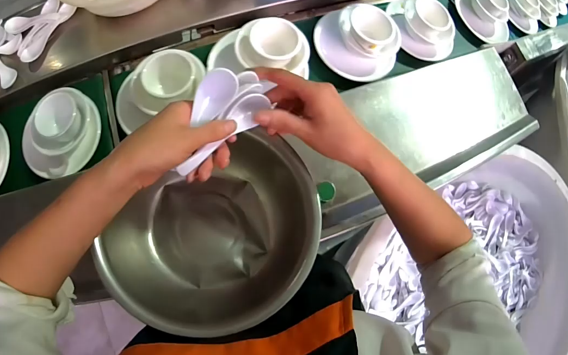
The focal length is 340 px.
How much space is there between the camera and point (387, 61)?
1.813 ft

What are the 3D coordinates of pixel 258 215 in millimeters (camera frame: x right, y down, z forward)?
(-34, 52, 449)

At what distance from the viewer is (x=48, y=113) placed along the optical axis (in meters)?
0.427

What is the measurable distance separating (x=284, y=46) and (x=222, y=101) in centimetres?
26.2

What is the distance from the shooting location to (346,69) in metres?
0.540

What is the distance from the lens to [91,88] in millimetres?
495

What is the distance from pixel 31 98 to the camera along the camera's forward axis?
1.553 ft

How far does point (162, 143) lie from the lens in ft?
0.926

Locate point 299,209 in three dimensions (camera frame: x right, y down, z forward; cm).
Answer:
(1.8, 3.6, 37.7)

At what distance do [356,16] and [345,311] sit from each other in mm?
445

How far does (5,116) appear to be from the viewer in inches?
18.55

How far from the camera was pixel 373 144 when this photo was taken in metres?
0.331

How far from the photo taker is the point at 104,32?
1.603 ft

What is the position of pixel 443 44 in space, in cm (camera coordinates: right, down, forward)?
(32.9, -24.5, 57.4)
